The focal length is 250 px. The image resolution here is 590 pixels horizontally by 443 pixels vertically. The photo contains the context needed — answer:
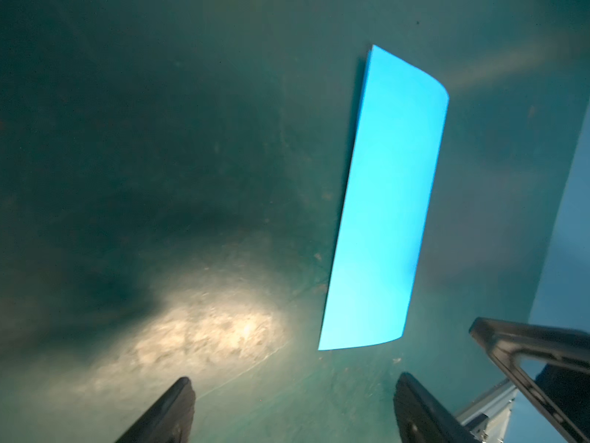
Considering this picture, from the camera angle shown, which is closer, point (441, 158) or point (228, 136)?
point (228, 136)

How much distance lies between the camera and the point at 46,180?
0.09 m

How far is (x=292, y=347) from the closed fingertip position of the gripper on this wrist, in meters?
0.08

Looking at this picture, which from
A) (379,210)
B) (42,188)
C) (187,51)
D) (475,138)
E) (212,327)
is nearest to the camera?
(42,188)

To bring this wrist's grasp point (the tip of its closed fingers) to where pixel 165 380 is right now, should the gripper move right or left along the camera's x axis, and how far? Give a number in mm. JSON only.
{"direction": "left", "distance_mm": 65}

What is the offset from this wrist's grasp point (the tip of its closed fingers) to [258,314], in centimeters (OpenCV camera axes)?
(-2.1, -0.2, 5.7)

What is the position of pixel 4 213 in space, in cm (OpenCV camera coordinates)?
(-10.1, -0.3, 8.5)

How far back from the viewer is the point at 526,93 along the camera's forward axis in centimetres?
32.8

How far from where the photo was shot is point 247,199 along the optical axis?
135mm

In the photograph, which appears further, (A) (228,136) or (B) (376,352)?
(B) (376,352)

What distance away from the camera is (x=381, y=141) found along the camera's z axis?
18.6cm

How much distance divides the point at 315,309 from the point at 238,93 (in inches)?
5.31

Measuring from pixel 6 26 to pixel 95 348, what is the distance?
11.2cm

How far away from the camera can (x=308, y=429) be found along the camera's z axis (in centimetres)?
19.1

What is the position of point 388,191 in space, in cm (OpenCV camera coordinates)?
(7.5, -2.1, 20.0)

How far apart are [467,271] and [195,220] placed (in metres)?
0.34

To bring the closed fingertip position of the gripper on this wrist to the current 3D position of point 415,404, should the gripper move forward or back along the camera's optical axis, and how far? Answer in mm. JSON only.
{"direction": "back", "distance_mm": 18}

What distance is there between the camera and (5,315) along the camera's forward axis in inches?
3.46

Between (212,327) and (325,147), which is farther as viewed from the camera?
(325,147)

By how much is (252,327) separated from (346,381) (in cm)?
11.5

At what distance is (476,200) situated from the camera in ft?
0.97

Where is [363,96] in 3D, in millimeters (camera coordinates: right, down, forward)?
(45, -77, 170)

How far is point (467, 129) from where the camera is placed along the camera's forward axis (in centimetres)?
25.6

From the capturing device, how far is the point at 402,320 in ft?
0.80

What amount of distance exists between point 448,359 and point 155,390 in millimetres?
356

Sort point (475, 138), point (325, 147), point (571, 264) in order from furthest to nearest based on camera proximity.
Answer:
point (571, 264)
point (475, 138)
point (325, 147)

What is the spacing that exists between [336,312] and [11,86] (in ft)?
0.64
